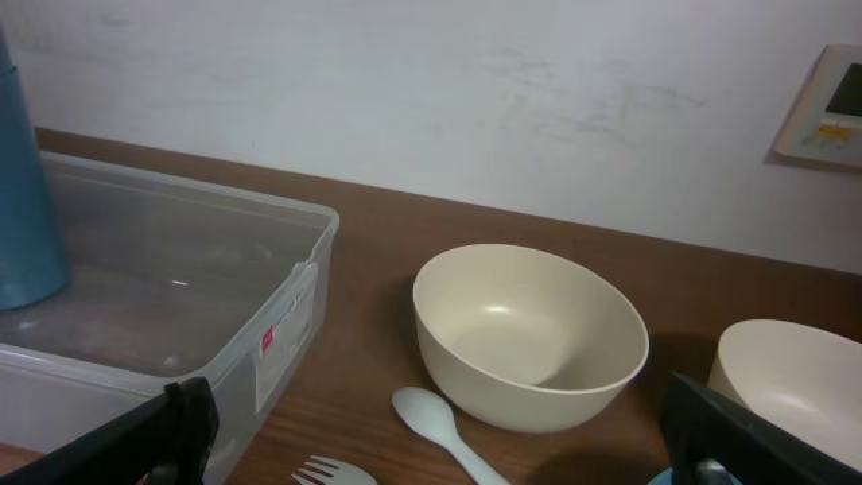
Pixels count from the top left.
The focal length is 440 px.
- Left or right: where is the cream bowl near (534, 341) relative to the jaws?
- Right.
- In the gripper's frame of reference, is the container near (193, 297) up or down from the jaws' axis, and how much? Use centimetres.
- Down by 12.7 centimetres.
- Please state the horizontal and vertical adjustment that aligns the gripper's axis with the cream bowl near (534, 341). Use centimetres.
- Right by 9.0 centimetres and down by 16.4 centimetres.
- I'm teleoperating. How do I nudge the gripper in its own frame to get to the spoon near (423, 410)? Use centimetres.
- Left by 0.3 centimetres, down by 15.4 centimetres and forward by 14.8 centimetres.
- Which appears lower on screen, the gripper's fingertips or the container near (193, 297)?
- The gripper's fingertips.
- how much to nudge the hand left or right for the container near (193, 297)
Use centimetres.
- Left by 20.2 centimetres.
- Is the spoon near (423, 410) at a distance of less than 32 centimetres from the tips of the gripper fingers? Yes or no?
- Yes.
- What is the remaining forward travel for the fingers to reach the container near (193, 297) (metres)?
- About 0.246 metres.
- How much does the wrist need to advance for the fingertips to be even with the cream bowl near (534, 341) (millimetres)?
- About 235 millimetres.
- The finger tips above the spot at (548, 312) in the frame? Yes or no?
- No.
